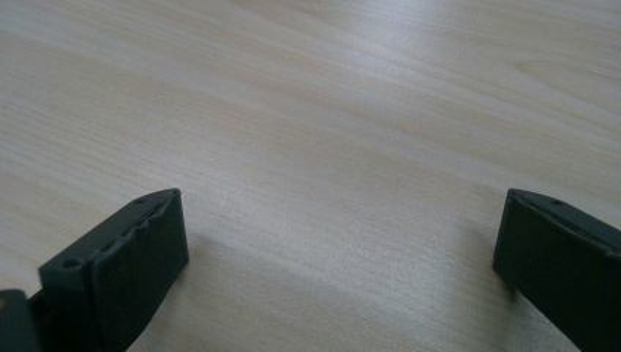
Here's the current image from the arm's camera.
Can you tell me which is farther away, the spot at pixel 421,135 or the spot at pixel 356,275?
The spot at pixel 421,135 is farther.
I want the one farther from the camera, the spot at pixel 580,304 or the spot at pixel 151,179.
I'd go with the spot at pixel 151,179.
Estimate the distance from the camera to the spot at pixel 204,57.
It's 5 inches away.
What's the distance from my viewpoint to the spot at pixel 337,223?
Roughly 4 inches.
Checking: how far is the spot at pixel 444,270 from my camera right now?
Approximately 4 inches.
What's the straight distance from the spot at pixel 580,304 over to the spot at pixel 356,275?
~2 inches
